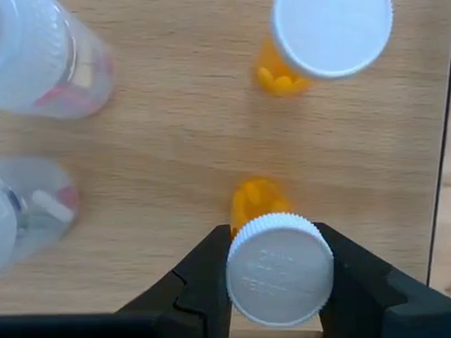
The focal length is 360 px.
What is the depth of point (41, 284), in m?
0.142
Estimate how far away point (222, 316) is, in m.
0.080
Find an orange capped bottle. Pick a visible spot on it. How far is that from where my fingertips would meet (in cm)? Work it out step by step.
Where the fingertips would meet: pixel (274, 239), depth: about 10.9 cm
Orange capped bottle: pixel (279, 268), depth: about 8.2 cm
Forward = object depth - fingertip depth = 8.2 - 10.9 = -2.7 cm
Right of the fingertips: about -0.1 cm
Down from the fingertips: about 0.2 cm
Distance = sqrt(forward^2 + right^2 + down^2) = sqrt((-2.7)^2 + (-0.1)^2 + 0.2^2) = 2.7 cm
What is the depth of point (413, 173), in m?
0.144
